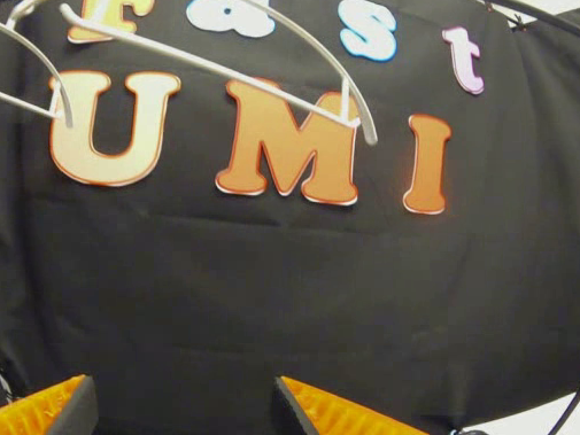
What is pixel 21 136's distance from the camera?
2.251ft

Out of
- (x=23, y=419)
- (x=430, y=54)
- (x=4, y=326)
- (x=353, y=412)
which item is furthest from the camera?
(x=430, y=54)

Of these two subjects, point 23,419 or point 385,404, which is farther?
point 385,404

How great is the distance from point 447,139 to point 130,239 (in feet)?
2.708

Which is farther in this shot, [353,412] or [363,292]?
[363,292]

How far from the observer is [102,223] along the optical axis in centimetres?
74.6

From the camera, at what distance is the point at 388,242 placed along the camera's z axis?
2.915ft

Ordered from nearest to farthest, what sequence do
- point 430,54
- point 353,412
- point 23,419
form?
point 23,419 → point 353,412 → point 430,54

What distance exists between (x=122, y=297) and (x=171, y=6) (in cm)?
85.8

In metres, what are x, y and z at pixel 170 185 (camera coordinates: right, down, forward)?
(-0.261, -0.081, 0.775)

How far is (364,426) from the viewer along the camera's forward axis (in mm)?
103

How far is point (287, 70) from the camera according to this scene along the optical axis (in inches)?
33.82

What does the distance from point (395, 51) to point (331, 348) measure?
0.906 m

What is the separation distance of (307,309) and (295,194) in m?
0.311

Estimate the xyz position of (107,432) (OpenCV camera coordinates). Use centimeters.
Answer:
(-46.6, 71.6, 79.0)

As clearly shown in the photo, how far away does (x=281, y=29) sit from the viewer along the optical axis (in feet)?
2.813

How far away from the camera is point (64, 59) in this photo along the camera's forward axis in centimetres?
70.4

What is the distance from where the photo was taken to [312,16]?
0.874 metres

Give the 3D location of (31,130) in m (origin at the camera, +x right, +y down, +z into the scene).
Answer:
(-0.600, -0.242, 0.690)

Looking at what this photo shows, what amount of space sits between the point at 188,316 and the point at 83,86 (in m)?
0.674

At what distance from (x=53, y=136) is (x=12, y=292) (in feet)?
1.529

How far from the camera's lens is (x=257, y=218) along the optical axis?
0.825m

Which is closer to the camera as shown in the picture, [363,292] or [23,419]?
[23,419]
